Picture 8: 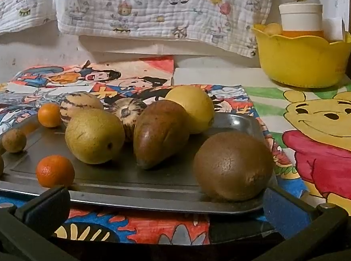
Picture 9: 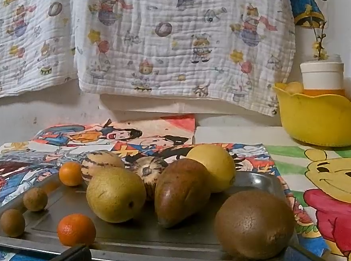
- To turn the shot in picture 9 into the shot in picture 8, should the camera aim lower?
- yes
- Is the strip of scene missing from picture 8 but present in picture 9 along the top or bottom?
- top
